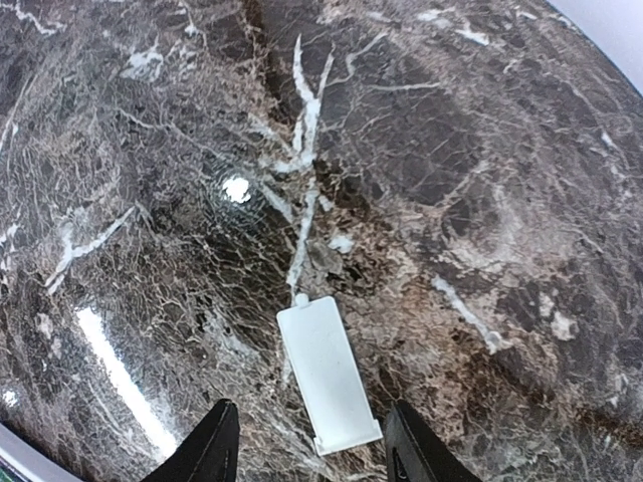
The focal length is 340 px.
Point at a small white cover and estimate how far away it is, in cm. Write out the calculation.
Pixel: (311, 326)
Opposite edges: (296, 380), (355, 362)
Size in pixels = √((355 − 296)² + (380 − 362)²) = 62 px
Actual size ≈ 2.4 cm
Distance from the camera = focal length × actual size ÷ size in pixels = 340 × 2.4 ÷ 62 = 13.2 cm
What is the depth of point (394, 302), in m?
0.133
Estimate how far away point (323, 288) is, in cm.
13.6
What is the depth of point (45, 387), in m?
0.136
